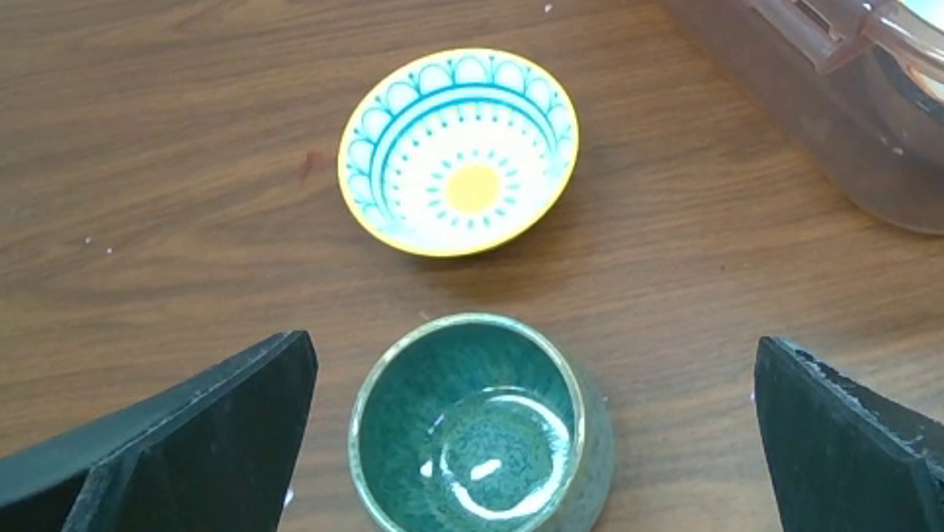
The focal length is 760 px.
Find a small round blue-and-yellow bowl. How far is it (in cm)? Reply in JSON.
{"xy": [458, 149], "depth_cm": 43.1}
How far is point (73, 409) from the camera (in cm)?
39.3
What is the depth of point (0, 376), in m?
0.405
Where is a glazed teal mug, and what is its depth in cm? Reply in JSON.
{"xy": [479, 437], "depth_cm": 35.8}
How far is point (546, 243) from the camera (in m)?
0.413
